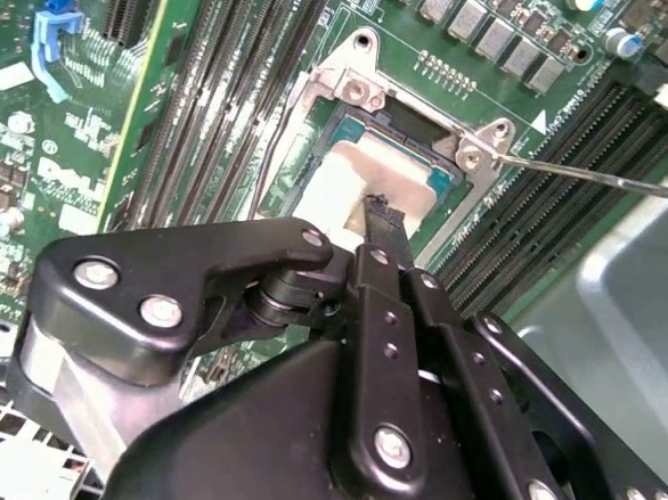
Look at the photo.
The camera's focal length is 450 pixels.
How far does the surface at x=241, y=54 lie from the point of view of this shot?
0.144 meters

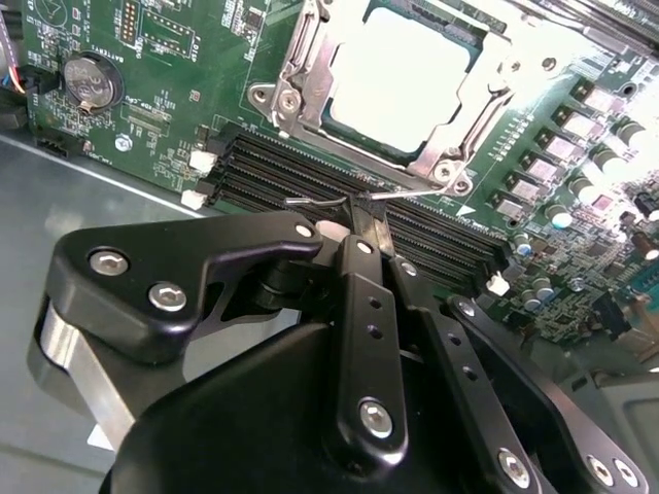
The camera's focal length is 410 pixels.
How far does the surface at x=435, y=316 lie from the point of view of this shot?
0.104 meters

